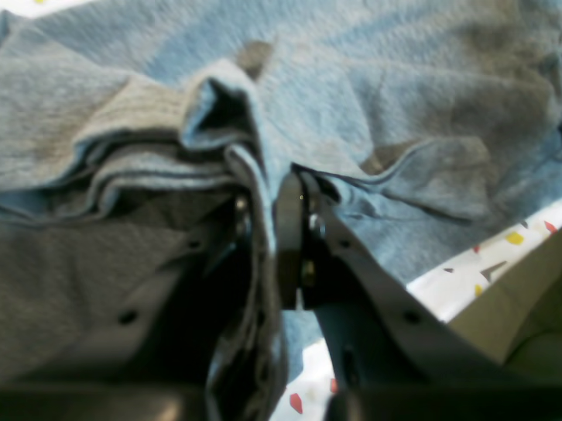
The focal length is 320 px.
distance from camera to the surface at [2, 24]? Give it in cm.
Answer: Estimated at 14.9 centimeters.
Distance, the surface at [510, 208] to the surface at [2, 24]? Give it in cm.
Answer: It's about 34.2 centimeters.
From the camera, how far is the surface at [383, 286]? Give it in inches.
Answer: Its depth is about 2.8 inches.
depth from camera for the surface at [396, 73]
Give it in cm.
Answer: I'd estimate 19.7 centimeters.
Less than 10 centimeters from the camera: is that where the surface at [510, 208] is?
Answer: No
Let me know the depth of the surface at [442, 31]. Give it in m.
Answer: About 0.229 meters.
